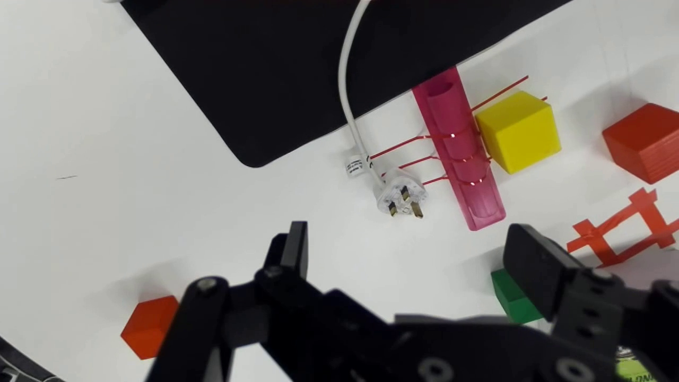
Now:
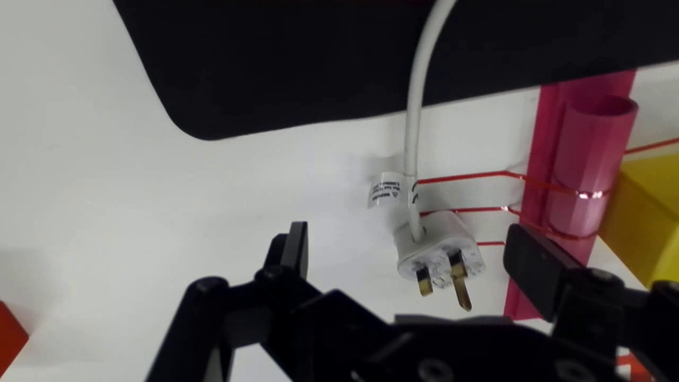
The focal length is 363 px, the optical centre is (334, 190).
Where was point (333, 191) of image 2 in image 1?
[329, 175]
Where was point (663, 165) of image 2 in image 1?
[498, 107]
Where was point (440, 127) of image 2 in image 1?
[371, 124]
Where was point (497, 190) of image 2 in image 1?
[419, 148]
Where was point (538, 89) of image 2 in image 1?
[410, 91]
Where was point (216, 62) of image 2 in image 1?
[253, 128]
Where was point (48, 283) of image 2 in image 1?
[194, 275]
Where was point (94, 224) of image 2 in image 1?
[212, 230]
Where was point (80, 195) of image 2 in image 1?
[204, 214]
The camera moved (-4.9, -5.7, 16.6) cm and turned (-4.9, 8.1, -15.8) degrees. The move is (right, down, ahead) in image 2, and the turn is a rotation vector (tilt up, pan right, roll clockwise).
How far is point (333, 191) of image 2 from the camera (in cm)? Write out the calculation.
Same point in image 1: (329, 175)
Lens distortion: small
With the camera's turn undone = (329, 175) rotated by (4.9, -8.1, 15.8) degrees = (286, 136)
Shift in y = 136 - 191 = -55 px
Pixels from centre = 136 - 190 = -54 px
Depth = (focal length * move down - pixels from centre * move ahead) / shift = (363 * (-5.7) - (-54) * 16.6) / (-55) = (-2069.1 - (-896.4)) / (-55) = -1172.7 / (-55) = 21.3 cm
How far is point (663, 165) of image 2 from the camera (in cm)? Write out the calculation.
Same point in image 1: (498, 107)
Lens distortion: small
With the camera's turn undone = (498, 107) rotated by (4.9, -8.1, 15.8) degrees = (462, 119)
Shift in x = 462 - 663 = -201 px
Pixels from centre = 462 - 334 = 128 px
Depth = (focal length * move right - pixels from centre * move ahead) / shift = (363 * (-4.9) - 128 * 16.6) / (-201) = (-1778.7 - 2124.8) / (-201) = -3903.5 / (-201) = 19.4 cm
